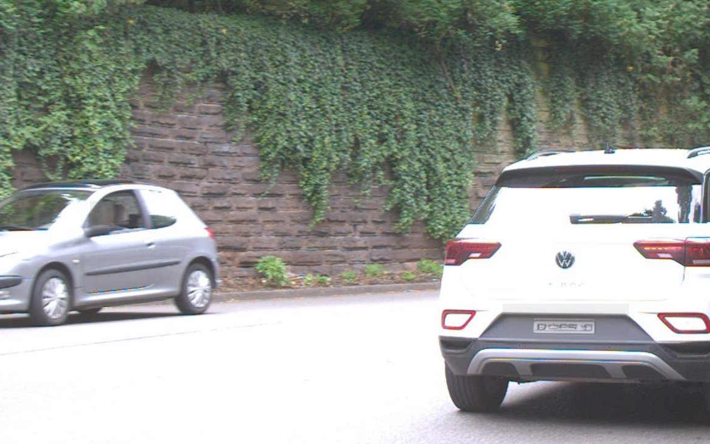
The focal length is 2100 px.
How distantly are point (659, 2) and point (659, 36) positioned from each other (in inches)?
42.3

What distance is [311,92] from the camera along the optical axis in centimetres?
2929

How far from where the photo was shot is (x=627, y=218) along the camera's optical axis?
1127 cm

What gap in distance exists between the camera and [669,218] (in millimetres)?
11190

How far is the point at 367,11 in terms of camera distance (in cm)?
3001

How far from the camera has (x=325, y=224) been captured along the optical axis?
97.2ft

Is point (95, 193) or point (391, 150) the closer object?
point (95, 193)

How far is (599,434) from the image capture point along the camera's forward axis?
11.8 m

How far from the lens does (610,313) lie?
36.3 ft

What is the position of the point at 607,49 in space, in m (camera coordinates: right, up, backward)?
(4.23, 2.86, -35.32)

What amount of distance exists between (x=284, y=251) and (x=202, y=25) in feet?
11.0

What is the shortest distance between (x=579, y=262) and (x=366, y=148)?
1929 centimetres

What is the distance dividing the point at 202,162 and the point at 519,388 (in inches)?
667

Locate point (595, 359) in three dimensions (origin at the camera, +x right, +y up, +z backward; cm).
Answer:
(126, -72, -1112)

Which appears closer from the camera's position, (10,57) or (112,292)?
(112,292)

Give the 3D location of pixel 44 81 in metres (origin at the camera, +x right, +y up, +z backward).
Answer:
(-3.82, 1.72, -25.68)

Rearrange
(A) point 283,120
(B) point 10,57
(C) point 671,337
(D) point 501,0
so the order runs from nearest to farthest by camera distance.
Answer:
1. (C) point 671,337
2. (B) point 10,57
3. (A) point 283,120
4. (D) point 501,0

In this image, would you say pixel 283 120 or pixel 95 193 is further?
pixel 283 120

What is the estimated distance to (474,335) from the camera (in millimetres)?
11335

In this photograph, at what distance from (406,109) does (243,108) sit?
3268 millimetres

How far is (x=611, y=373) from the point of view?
11023mm

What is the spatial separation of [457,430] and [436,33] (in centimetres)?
2062

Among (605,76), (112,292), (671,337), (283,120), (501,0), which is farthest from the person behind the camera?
(605,76)
